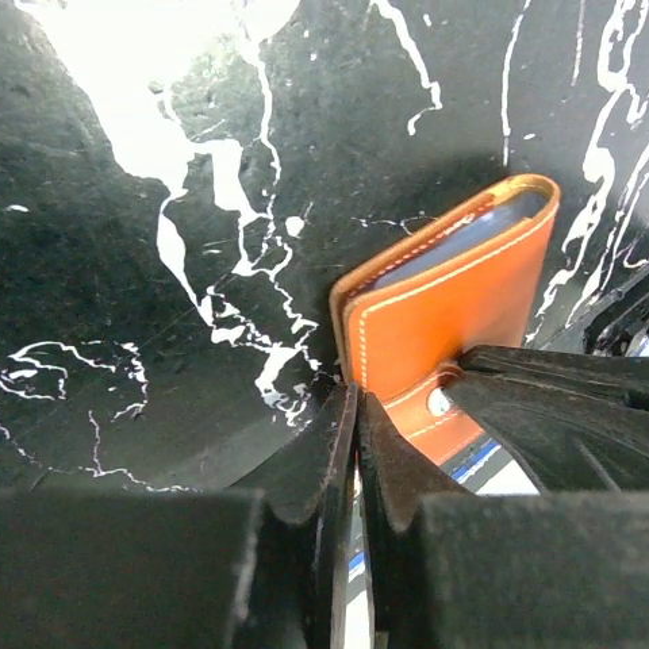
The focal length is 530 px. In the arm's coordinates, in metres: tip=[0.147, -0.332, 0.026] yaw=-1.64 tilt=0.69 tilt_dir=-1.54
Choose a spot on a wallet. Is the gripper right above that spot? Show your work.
Wallet: at (449, 290)
Where the gripper would land: (331, 372)
Gap right in the image ≈ 0.027 m
Gap up in the image ≈ 0.029 m
Image right, in the arm's axes = (cos(yaw), sin(yaw)) = (cos(-1.64), sin(-1.64)) = (-0.069, -0.998)
Image up, in the arm's axes = (-sin(yaw), cos(yaw)) = (0.998, -0.069)
Move = gap right × image right + gap up × image up = 0.027 × (-0.069, -0.998) + 0.029 × (0.998, -0.069) = (0.027, -0.029) m
New position = tip + move = (0.147, -0.332) + (0.027, -0.029) = (0.174, -0.361) m
Distance to move = √(0.027² + (-0.029)²) = 0.040 m
Lined up (within 0.02 m)? 0.040 ≥ 0.02, so no
